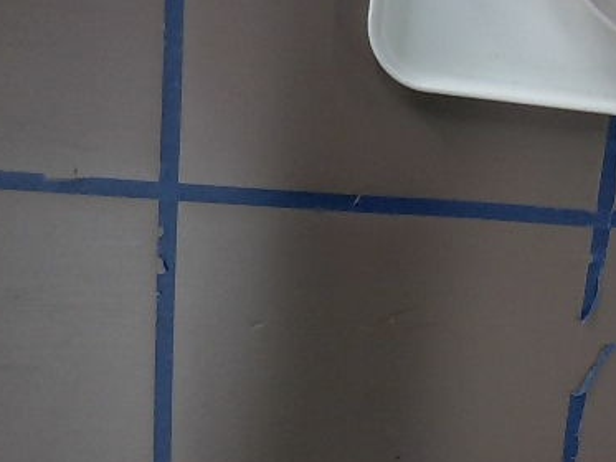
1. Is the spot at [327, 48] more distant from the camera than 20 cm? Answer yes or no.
Yes.
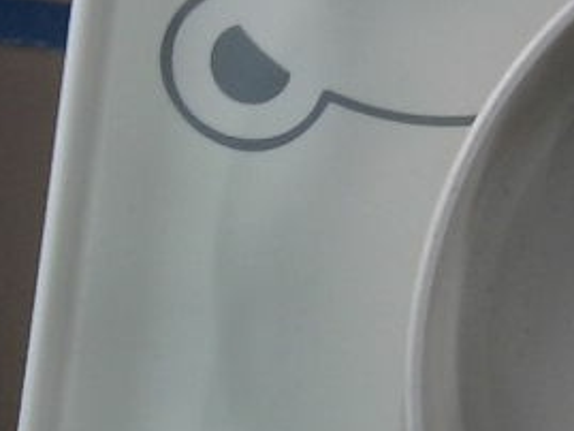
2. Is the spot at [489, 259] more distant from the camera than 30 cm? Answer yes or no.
No.
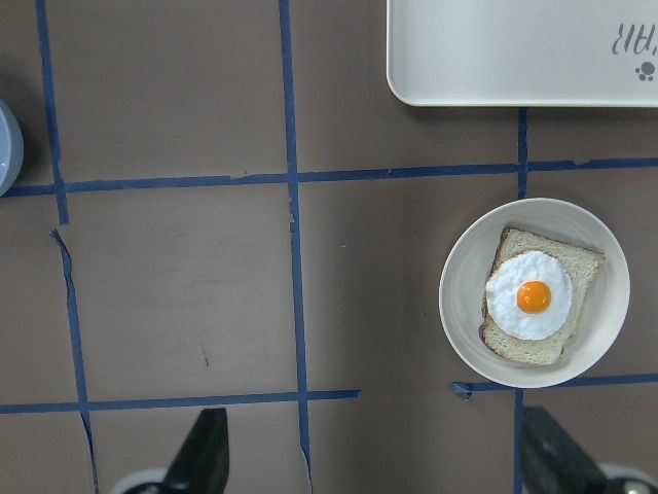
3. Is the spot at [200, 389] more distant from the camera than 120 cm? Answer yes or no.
No.
